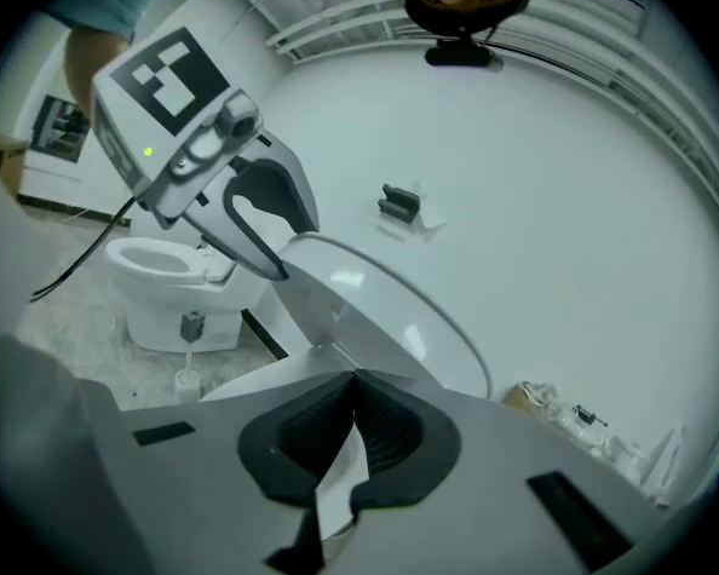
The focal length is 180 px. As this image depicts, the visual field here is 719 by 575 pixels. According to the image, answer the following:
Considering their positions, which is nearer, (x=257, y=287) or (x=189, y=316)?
(x=189, y=316)

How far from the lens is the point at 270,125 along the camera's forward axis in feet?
4.18

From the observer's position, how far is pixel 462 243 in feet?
2.17

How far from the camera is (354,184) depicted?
873mm

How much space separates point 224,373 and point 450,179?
53.97 inches

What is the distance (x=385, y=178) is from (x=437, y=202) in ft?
0.94

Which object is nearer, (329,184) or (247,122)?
(247,122)

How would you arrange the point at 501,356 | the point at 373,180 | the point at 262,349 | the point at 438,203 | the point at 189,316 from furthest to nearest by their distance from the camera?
the point at 262,349
the point at 373,180
the point at 438,203
the point at 501,356
the point at 189,316

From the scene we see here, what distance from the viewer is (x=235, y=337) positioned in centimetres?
87.5

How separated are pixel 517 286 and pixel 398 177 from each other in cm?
69.5

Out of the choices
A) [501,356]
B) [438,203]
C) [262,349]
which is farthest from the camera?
[262,349]

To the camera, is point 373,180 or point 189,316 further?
point 373,180

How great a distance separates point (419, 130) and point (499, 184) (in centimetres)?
49.2

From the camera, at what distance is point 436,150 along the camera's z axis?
70.7 centimetres

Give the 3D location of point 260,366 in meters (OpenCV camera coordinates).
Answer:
(-0.544, 0.441, 0.905)

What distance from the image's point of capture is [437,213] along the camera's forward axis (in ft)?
2.30

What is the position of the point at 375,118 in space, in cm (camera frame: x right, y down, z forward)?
(10.1, -100.1, 84.2)

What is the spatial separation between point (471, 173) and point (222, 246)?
0.92 metres

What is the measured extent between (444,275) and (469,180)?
0.43m

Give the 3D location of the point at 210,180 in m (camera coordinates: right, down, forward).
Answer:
(-0.103, -0.072, 0.093)

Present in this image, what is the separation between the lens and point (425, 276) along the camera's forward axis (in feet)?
2.36

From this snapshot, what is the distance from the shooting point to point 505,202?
591 millimetres

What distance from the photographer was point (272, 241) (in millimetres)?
831
